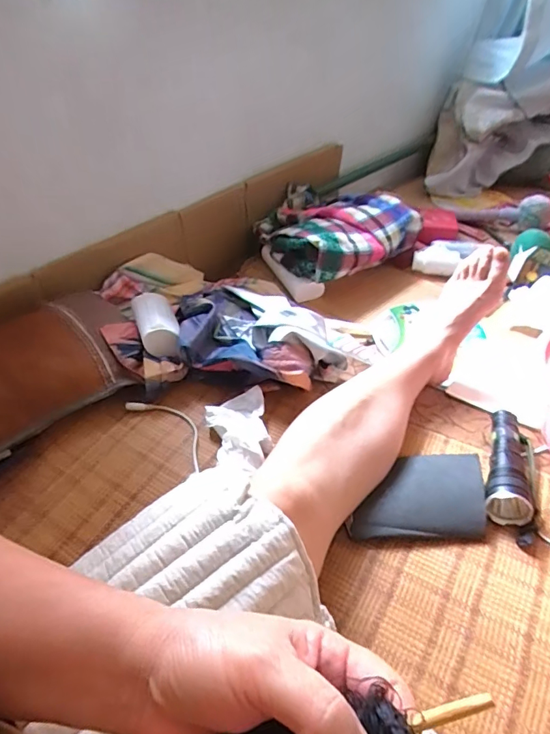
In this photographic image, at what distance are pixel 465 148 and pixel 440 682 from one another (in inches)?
52.66

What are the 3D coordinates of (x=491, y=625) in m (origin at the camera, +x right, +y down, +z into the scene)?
(0.205, 0.245, 0.446)

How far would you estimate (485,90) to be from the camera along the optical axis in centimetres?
137.4

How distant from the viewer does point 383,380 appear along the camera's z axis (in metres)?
0.604

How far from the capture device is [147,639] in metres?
0.212

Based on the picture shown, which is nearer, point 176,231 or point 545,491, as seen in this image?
point 545,491

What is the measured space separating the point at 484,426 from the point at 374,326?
31.2cm

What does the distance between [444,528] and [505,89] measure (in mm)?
1272

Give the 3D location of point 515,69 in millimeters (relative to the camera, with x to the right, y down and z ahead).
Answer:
(626, -774, 1225)

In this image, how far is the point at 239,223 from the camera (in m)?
1.047

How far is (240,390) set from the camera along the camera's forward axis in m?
0.682

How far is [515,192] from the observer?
1393 millimetres

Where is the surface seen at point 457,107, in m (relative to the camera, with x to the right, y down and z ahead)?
(0.524, -0.745, 1.350)

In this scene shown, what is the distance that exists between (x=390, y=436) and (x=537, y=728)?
288mm

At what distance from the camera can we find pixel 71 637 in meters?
0.219

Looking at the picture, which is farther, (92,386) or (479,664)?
(92,386)

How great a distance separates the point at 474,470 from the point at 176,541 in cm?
35.0

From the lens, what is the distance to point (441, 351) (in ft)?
2.149

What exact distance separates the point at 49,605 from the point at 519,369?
31.49 inches

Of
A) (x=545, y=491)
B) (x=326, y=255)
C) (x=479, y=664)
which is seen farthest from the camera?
(x=326, y=255)

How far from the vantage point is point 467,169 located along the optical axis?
4.298 feet

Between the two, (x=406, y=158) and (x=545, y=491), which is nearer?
(x=545, y=491)

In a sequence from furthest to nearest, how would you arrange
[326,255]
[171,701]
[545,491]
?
[326,255] → [545,491] → [171,701]
